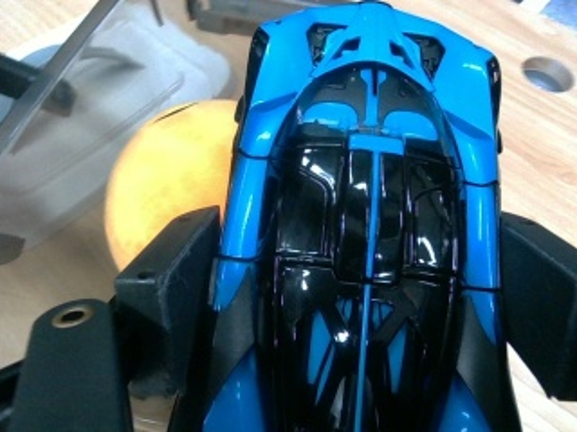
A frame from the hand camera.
3D dist the spot at (42, 242) to the spot at (316, 290) (inches): 10
the spot at (329, 125) range from camera (inches): 3
range the spot at (329, 125) to the spot at (503, 243) (inches): 2
distance to the spot at (42, 242) minus distance to the spot at (503, 243) (inches): 8
